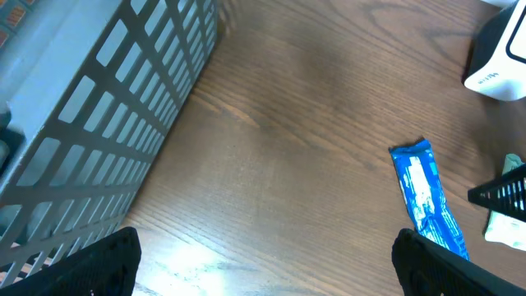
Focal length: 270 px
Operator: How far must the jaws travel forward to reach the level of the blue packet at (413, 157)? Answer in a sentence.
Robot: The blue packet is 27.0 cm ahead.
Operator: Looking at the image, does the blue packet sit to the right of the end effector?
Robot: yes
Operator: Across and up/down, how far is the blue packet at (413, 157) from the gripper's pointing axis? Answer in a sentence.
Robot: It's 21.7 cm to the right and 10.9 cm down in the gripper's frame.
